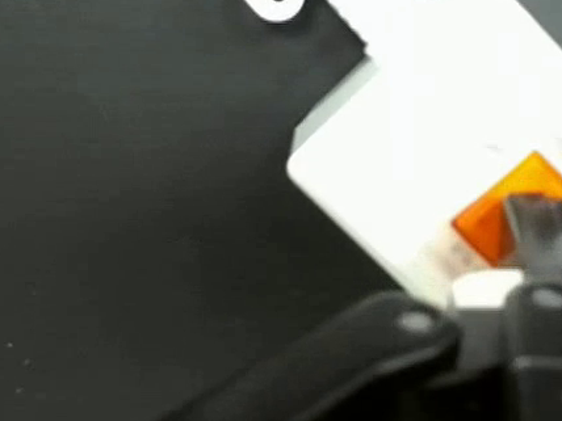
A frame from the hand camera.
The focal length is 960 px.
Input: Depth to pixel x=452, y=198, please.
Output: Roughly 183 millimetres.
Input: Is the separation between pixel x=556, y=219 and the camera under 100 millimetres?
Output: No.
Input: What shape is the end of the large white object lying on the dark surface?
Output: It is boxy, with straight edges and a slightly rounded corner.
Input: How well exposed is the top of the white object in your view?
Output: Overexposed, with little detail
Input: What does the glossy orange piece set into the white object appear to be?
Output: A switch
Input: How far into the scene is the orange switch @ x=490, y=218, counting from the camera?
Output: Roughly 180 millimetres.
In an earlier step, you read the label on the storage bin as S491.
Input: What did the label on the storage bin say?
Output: S491
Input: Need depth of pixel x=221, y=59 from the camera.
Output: Roughly 206 millimetres.
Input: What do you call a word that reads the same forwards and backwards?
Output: A palindrome
